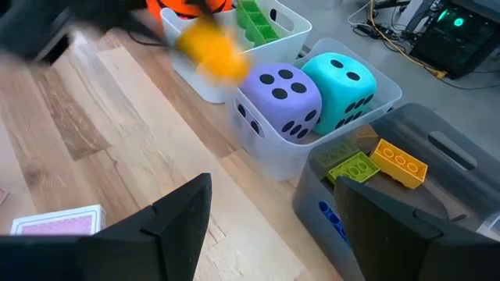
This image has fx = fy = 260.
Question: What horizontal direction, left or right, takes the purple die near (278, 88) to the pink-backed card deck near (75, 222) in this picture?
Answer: left

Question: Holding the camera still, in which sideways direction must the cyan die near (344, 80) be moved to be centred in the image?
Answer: left

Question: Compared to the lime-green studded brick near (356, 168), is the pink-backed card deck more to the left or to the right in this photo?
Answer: left

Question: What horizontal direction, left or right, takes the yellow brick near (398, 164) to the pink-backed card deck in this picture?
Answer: left

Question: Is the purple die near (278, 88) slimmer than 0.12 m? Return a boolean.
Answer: true

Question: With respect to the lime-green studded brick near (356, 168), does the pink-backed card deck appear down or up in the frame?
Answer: down

